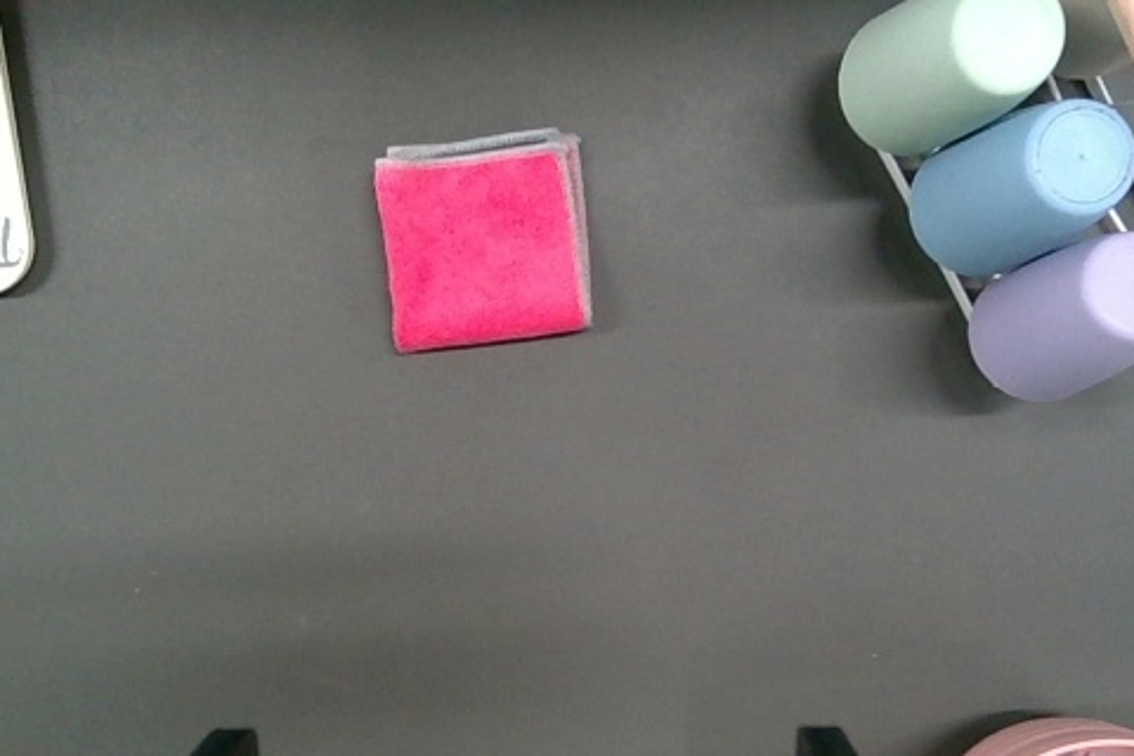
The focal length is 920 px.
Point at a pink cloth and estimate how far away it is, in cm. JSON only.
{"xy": [483, 216], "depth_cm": 55.0}
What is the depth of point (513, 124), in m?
0.556
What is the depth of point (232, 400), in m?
0.588
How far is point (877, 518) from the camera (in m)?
0.593
